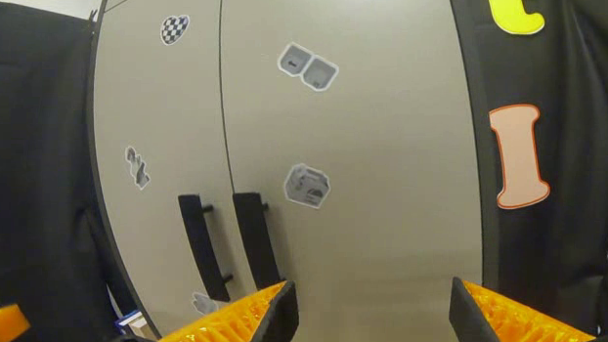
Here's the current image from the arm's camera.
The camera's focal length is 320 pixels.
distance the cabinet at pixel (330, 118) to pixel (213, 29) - 7.3 inches.
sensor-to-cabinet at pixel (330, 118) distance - 11.1 inches.
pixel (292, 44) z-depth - 11.3 inches.
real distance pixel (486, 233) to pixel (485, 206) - 1.1 inches.
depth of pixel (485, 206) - 9.6 inches.
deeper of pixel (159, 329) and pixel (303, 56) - Pixel (159, 329).
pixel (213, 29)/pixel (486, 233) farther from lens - Pixel (213, 29).
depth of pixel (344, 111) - 10.9 inches.
